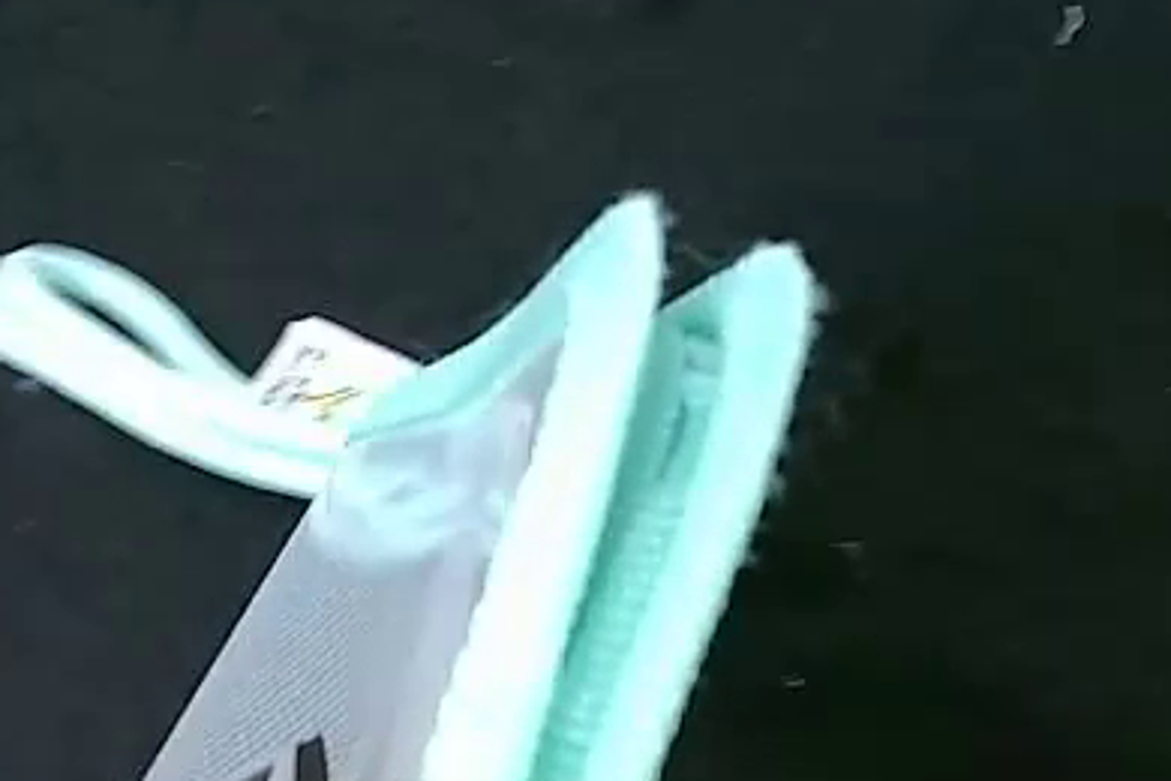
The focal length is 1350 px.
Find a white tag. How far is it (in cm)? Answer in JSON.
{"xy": [319, 373], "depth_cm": 27.5}
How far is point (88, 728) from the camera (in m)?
0.255
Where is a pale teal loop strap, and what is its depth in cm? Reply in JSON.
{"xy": [187, 407], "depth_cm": 27.6}
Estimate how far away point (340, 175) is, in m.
0.300
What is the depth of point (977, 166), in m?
0.269
